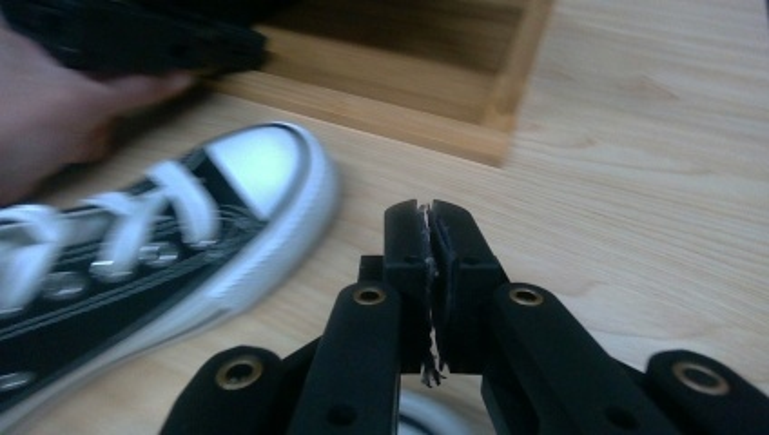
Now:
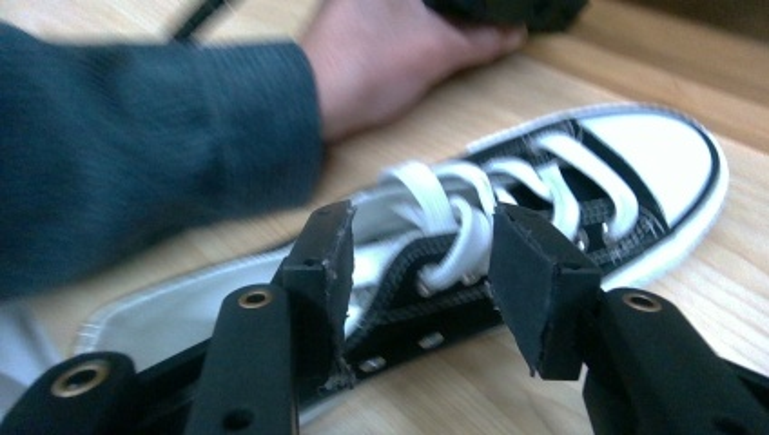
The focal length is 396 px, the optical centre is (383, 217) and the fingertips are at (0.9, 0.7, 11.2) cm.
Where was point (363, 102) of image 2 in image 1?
out of view
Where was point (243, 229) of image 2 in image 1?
out of view
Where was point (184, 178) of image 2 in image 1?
out of view
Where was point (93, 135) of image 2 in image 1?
out of view
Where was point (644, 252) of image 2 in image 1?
[244, 248]
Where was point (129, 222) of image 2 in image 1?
out of view
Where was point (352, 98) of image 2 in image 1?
out of view
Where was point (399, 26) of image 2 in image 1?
[18, 85]
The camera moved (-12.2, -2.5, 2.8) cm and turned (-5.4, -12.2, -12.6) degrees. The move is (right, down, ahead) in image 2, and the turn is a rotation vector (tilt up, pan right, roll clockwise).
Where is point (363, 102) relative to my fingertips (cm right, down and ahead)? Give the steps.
Same point in image 1: out of view, so can't triangulate
Depth ≈ 18.7 cm
Right of the camera = (x - centre x) * depth / focal length = (363 - 383) * 18.7 / 396 = -0.9 cm
Down from the camera = (y - centre y) * depth / focal length = (102 - 217) * 18.7 / 396 = -5.4 cm
Offset = (right, down, depth) - fingertips = (-0.9, -5.4, 18.7) - (0.9, 0.7, 11.2) = (-1.8, -6.1, 7.5) cm
Would closing now pinch that exact spot? no
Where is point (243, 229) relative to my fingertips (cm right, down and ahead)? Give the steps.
Same point in image 1: out of view, so can't triangulate
Depth ≈ 21.4 cm
Right of the camera = (x - centre x) * depth / focal length = (243 - 383) * 21.4 / 396 = -7.6 cm
Down from the camera = (y - centre y) * depth / focal length = (229 - 217) * 21.4 / 396 = 0.6 cm
Offset = (right, down, depth) - fingertips = (-7.6, 0.6, 21.4) - (0.9, 0.7, 11.2) = (-8.5, -0.1, 10.2) cm
Would closing now pinch that exact spot? no
